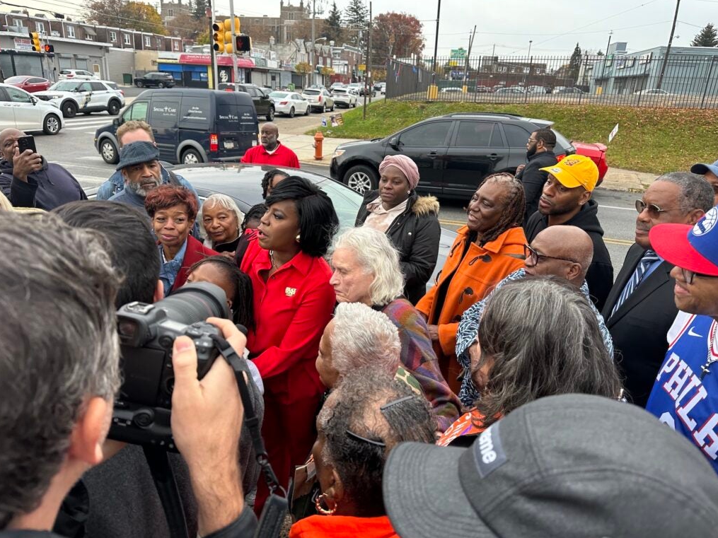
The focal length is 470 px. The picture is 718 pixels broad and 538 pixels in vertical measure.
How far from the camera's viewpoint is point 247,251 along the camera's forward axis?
9.69 ft

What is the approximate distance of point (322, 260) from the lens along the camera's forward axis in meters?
2.71

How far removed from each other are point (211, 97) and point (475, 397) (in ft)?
34.6

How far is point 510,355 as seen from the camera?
149cm

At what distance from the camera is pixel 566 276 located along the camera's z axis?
236cm

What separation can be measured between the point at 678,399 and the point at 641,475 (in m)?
1.27

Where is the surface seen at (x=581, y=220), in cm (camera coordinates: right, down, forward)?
(156, -34, 332)

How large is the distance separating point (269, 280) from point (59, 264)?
1936mm

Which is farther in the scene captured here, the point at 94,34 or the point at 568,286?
the point at 94,34

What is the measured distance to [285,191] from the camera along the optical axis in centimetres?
263

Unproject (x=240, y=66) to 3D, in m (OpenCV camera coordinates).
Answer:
(-10.82, -18.54, 43.14)

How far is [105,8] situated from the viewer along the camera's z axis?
6601 cm

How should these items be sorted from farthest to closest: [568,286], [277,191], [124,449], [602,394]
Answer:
[277,191] > [568,286] > [602,394] > [124,449]

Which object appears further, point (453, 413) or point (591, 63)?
point (591, 63)

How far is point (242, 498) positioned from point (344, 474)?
0.41 metres

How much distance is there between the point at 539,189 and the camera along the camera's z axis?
4941 millimetres

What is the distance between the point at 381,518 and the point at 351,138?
728 inches

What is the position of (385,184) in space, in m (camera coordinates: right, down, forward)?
(0.20, -0.65, 3.66)

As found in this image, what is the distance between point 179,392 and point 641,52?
132 feet

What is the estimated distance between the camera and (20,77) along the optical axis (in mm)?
26180

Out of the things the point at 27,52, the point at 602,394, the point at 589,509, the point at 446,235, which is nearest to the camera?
the point at 589,509

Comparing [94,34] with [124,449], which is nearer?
[124,449]

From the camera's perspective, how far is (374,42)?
2726 inches
